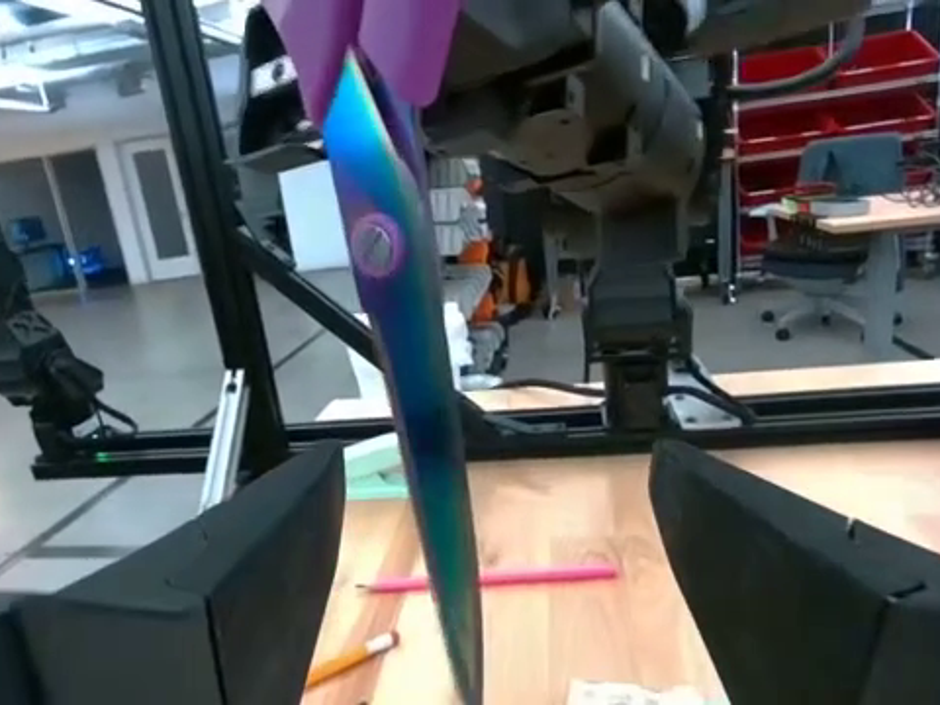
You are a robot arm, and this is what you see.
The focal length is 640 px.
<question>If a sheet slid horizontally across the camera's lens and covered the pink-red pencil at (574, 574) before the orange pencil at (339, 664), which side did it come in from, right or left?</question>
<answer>Right</answer>
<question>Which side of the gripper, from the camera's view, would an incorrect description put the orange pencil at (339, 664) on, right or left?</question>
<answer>Right</answer>
